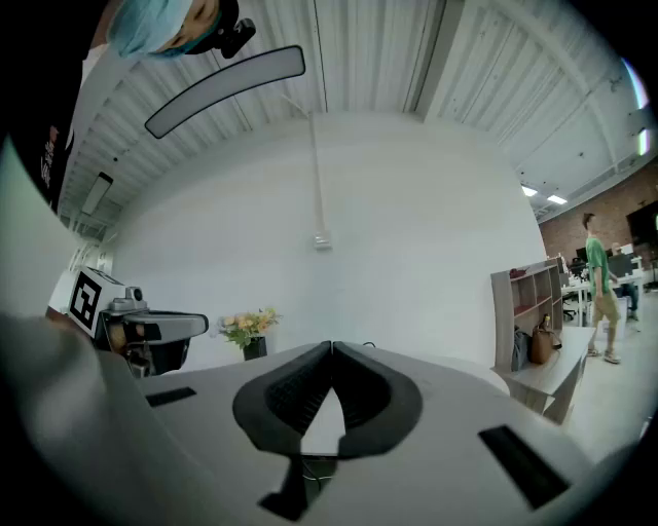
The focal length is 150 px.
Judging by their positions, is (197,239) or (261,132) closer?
(197,239)

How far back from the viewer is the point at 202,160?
43.00 inches

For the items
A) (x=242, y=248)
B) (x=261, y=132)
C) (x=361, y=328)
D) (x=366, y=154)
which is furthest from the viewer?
(x=261, y=132)

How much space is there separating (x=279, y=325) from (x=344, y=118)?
1.668 meters

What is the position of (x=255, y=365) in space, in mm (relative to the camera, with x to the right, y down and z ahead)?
(-41, 55, 70)

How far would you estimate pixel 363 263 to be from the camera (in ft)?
2.630

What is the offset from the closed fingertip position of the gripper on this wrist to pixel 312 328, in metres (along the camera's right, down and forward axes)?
(-0.090, 0.279, 0.645)

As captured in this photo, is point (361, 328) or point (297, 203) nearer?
point (361, 328)

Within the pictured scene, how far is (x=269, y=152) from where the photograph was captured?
1.017m

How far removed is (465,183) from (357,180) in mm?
850

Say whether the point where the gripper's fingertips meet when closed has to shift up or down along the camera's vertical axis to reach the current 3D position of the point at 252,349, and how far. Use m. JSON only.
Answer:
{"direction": "down", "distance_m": 0.374}

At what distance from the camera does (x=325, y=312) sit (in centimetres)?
76.3

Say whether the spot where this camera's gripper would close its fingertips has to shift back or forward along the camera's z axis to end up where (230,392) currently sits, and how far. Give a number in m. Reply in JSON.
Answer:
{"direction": "back", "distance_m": 0.066}

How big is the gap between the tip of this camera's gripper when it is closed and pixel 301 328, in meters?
0.720

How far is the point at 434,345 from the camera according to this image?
0.689 metres

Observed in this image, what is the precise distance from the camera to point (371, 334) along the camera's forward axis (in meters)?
0.728

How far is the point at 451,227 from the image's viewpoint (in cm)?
81.3

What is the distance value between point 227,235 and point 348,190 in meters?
0.815

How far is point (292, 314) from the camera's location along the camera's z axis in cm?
77.0

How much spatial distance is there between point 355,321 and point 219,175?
148.0 cm

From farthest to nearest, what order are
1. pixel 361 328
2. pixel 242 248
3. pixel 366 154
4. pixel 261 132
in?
pixel 261 132 > pixel 366 154 > pixel 242 248 > pixel 361 328

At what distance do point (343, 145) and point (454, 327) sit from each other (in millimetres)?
1400

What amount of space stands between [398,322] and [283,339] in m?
0.604

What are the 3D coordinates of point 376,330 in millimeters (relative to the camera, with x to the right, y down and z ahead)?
(230, 339, 730)

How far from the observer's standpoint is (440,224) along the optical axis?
0.821 metres

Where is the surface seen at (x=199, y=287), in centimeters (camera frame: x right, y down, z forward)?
(-85.7, 15.7, 83.1)

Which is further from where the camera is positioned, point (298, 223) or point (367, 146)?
point (367, 146)
